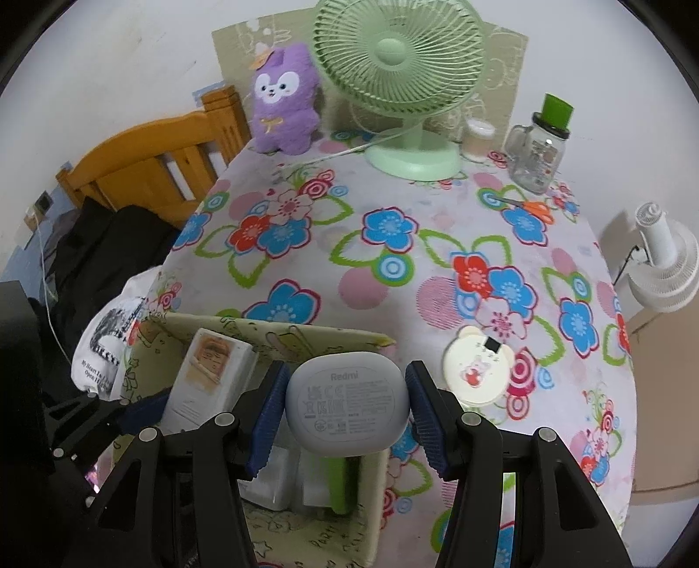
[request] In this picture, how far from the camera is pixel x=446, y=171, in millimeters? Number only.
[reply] 385
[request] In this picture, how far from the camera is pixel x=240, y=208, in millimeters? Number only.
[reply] 377
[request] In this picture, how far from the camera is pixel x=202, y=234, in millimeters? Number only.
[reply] 355
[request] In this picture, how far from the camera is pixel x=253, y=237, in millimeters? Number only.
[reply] 343
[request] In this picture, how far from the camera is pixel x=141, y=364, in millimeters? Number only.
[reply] 166
